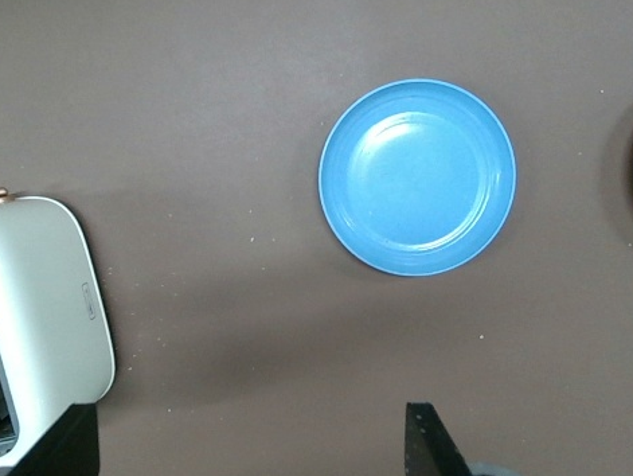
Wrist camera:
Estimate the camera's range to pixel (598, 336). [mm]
583 millimetres
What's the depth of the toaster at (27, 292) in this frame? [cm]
41.0 centimetres
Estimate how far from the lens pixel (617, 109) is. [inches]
21.7 inches
